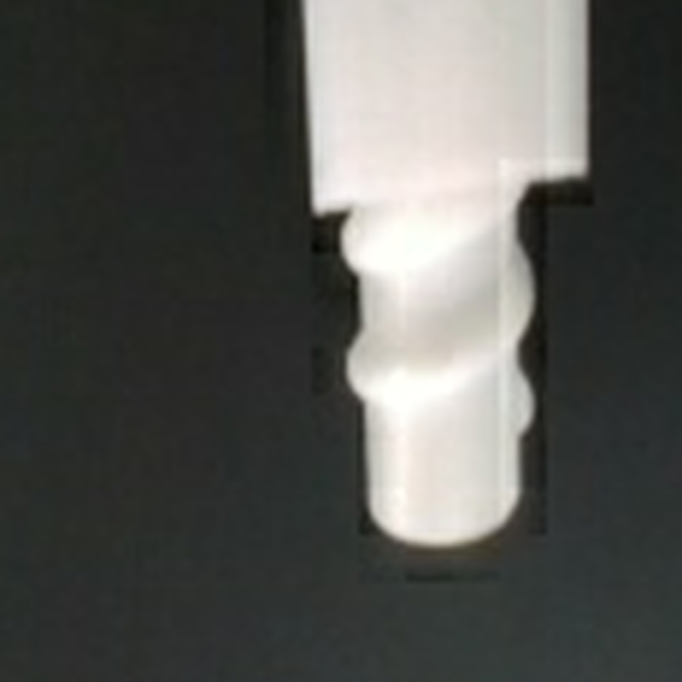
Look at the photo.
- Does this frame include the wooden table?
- nope
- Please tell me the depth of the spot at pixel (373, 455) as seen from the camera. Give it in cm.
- 12.2cm
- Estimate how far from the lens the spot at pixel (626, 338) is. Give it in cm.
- 14.0cm
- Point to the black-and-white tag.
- No black-and-white tag in view, so I can't say.
